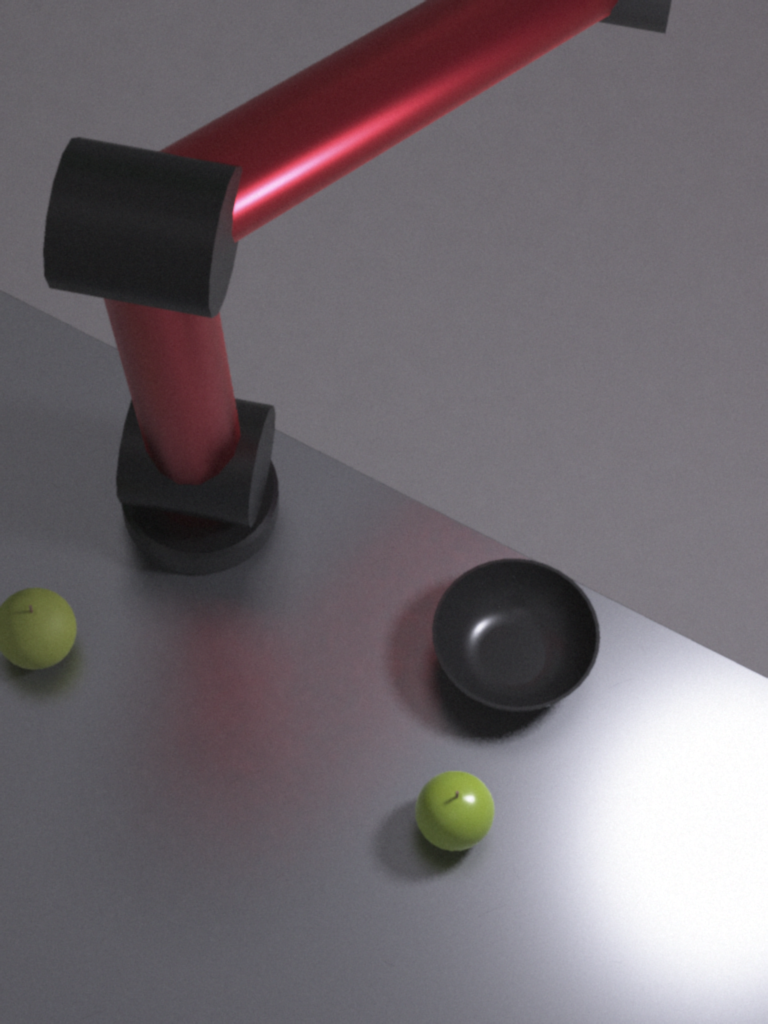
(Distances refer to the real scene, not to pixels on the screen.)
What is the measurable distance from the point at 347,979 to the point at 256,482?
408mm

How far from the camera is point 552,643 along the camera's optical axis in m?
2.096

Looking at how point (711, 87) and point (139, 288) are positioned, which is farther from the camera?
point (711, 87)

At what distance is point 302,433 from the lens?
303.1 centimetres

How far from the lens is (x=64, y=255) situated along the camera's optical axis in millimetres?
1622

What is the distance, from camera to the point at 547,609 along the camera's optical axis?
2.101 metres

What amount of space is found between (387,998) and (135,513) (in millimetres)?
461

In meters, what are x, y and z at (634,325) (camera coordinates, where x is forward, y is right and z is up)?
(3.117, 0.312, 0.232)

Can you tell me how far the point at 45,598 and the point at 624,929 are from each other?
1.764 feet

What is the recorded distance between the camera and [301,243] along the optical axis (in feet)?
10.375

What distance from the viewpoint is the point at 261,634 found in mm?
2098

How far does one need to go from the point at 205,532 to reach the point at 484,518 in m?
0.920

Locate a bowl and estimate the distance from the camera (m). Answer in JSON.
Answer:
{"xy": [516, 634], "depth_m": 2.100}

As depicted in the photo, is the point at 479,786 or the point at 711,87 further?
the point at 711,87

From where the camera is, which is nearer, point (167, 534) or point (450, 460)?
point (167, 534)

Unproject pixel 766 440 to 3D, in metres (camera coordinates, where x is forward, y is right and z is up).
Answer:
(3.043, 0.465, 0.087)

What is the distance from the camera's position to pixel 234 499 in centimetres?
202.9

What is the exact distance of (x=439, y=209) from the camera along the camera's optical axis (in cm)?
319.2
